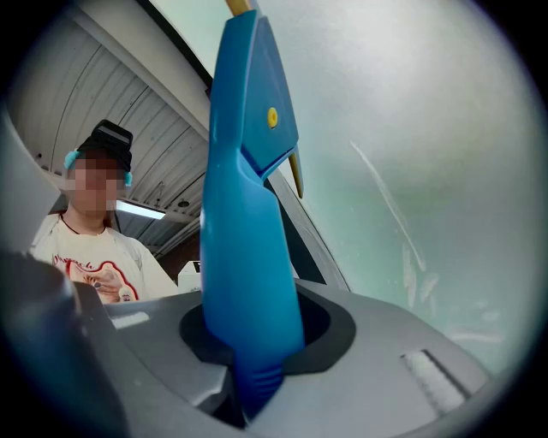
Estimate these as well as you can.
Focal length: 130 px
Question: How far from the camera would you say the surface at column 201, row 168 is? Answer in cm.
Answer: It's roughly 191.7 centimetres from the lens.

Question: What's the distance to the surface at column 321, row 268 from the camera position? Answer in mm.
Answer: 352 millimetres or so.

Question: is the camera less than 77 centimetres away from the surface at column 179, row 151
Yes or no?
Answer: No.

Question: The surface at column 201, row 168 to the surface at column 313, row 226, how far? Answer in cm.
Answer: I get 217.0 centimetres.

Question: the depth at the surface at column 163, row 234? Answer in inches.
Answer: The surface at column 163, row 234 sits about 111.9 inches away.

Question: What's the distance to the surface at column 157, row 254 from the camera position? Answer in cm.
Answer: The depth is 281.7 centimetres.

